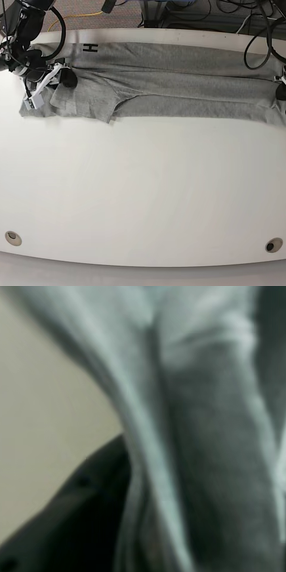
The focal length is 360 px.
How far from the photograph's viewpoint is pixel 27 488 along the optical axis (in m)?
0.140

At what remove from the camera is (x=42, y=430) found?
0.138 meters

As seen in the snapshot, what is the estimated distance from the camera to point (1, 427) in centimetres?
13.7

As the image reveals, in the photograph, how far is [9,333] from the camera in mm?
133

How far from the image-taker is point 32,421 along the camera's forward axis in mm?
138

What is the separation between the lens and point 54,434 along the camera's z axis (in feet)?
0.456
